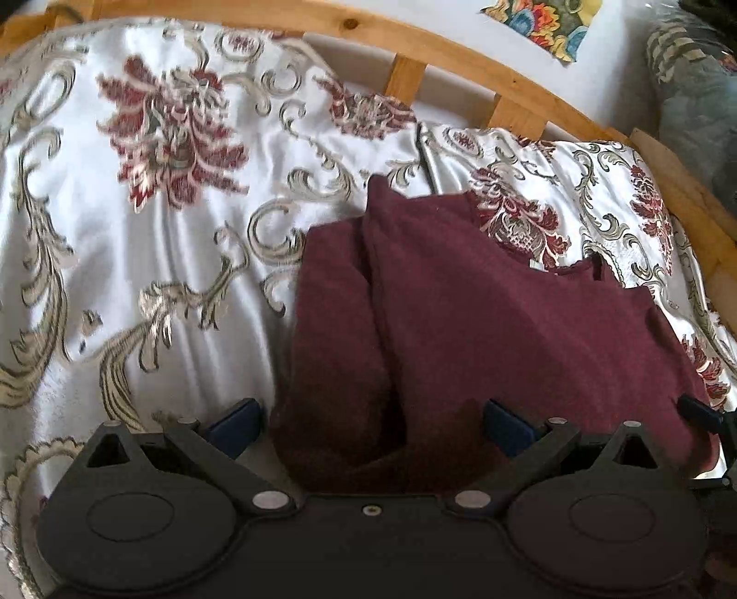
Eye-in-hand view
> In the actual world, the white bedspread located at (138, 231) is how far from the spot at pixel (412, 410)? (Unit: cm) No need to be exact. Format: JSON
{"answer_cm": 18}
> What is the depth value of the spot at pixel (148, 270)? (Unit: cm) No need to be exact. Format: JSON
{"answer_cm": 16}
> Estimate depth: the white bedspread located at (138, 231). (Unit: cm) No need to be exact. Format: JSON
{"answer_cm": 16}
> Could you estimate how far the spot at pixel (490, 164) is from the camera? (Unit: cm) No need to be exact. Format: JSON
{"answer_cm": 41}
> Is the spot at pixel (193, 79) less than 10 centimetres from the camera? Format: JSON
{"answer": false}
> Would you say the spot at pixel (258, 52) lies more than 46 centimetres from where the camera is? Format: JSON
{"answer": false}
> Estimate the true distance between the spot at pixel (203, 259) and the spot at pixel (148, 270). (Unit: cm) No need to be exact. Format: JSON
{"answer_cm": 4}
